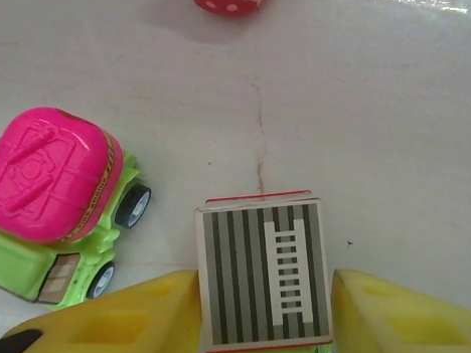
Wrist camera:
### From the camera, which is not to the left of the other, the magenta-topped truck seen at [43, 174] or the grey-topped truck seen at [263, 253]?
the grey-topped truck

### After rotating the frame by 180°, which direction from the magenta-topped truck seen at [43, 174], right or left, would you look to find the grey-topped truck seen at [263, 253]?
left

